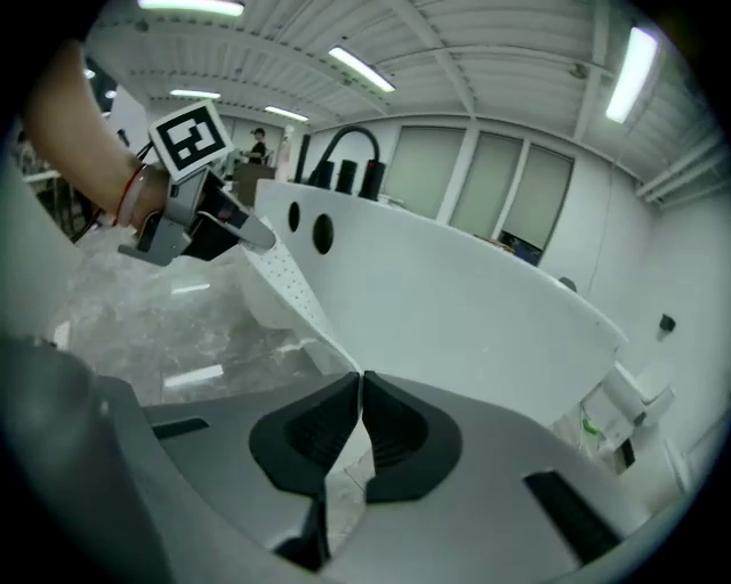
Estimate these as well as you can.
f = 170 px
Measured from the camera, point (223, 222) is 0.16 m away.
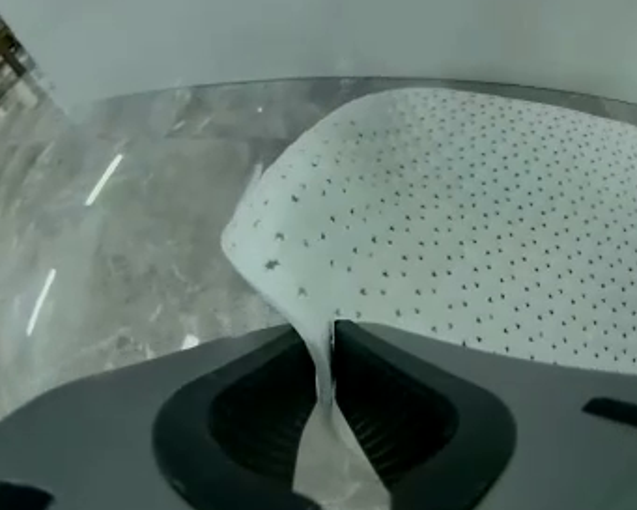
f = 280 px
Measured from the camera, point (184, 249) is 0.30 m away.
